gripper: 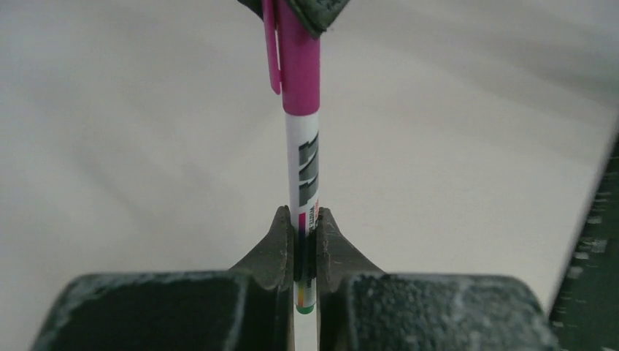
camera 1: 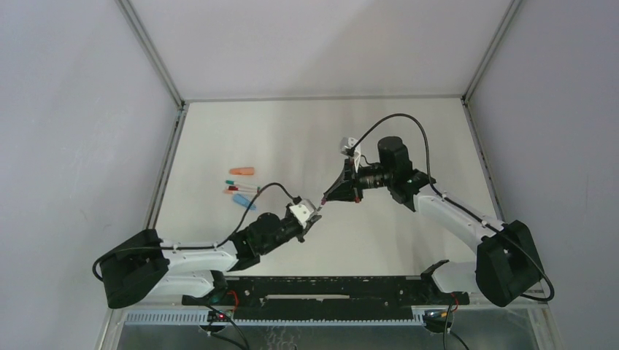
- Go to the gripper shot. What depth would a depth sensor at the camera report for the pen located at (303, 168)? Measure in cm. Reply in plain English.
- It's about 10.0 centimetres away.
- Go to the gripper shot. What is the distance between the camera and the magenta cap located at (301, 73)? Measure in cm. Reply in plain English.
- Its depth is about 8.1 centimetres.
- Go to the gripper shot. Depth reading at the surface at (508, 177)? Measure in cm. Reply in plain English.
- Roughly 26.2 centimetres.
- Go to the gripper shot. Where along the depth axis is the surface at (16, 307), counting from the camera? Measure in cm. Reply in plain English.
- Approximately 24.4 centimetres.
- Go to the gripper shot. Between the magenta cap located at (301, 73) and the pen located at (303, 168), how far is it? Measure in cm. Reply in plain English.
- They're about 3.1 centimetres apart.
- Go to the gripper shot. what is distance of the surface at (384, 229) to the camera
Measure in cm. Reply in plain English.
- Close to 25.0 centimetres.
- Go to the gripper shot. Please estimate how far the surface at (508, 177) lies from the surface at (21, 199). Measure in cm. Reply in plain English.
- It comes to 43.8 centimetres.
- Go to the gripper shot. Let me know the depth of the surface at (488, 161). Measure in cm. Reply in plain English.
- Estimated at 27.0 centimetres.
